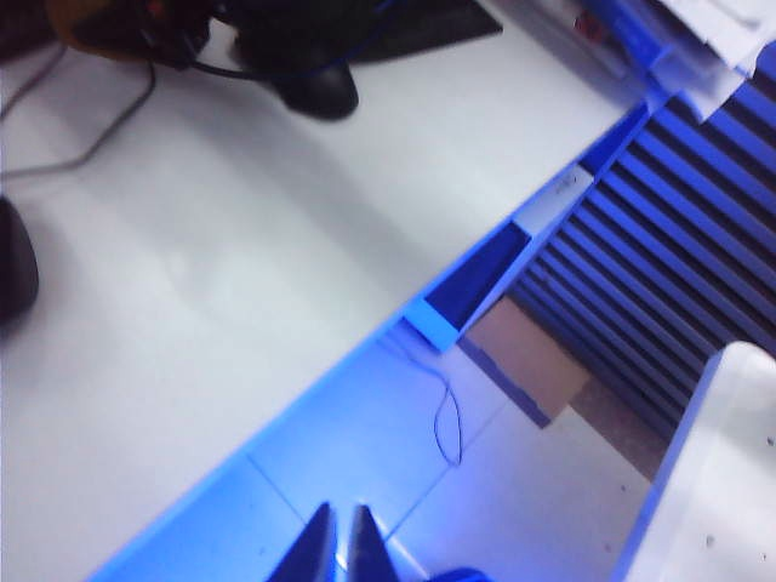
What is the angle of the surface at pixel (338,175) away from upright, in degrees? 90
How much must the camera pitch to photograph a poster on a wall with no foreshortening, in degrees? 56
